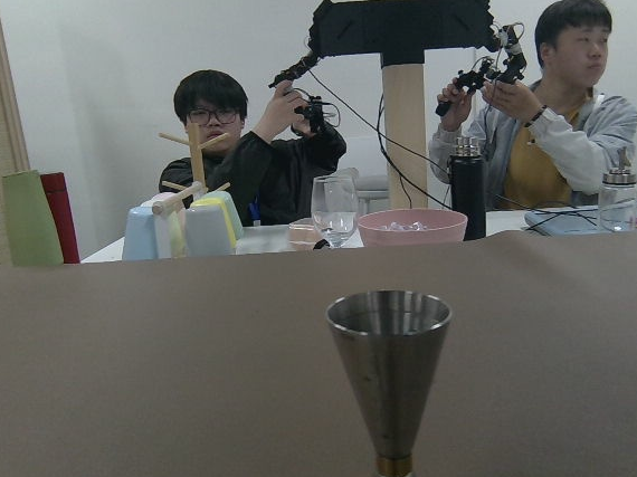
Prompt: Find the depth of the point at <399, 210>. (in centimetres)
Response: 102.6 cm

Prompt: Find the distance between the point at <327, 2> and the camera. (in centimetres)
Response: 123.0 cm

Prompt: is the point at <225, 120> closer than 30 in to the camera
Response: no

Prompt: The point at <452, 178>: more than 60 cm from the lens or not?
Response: yes

